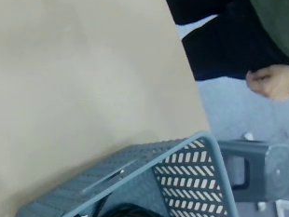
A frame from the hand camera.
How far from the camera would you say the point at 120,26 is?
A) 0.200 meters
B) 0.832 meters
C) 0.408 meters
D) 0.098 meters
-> C
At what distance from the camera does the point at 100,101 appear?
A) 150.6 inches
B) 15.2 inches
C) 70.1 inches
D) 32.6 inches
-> B
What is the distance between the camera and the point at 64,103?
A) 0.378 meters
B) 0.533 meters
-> A
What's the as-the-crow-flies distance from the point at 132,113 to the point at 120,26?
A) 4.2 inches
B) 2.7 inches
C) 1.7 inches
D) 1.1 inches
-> A
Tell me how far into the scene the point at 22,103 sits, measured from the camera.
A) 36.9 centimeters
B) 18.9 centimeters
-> A
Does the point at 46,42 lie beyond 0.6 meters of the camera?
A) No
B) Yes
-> A
